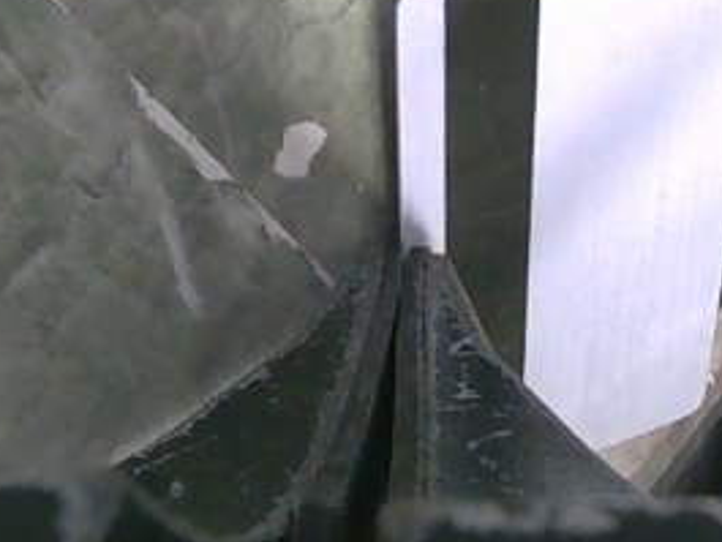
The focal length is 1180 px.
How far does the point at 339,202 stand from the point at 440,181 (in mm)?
13

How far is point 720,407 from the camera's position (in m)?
0.216

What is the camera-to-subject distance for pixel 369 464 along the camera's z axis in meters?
0.090

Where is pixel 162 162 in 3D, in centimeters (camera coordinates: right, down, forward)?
(-2.1, -1.2, 13.0)

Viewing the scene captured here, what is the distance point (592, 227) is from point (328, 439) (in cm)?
8.2

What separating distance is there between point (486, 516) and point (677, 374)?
15.9 centimetres

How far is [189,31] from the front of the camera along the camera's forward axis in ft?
0.409

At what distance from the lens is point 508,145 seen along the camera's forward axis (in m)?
0.146

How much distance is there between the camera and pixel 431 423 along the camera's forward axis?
0.090m

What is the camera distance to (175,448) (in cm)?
8.7

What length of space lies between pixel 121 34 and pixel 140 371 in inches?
1.61

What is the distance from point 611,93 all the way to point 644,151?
12mm

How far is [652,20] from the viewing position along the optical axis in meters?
0.147

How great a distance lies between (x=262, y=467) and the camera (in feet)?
0.269

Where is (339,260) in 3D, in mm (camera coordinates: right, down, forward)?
(-2, -2, 150)

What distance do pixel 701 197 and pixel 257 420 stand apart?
9.9cm

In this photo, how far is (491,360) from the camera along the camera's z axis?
105 mm

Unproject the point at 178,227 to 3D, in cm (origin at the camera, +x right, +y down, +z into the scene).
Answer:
(-2.0, -0.5, 13.5)
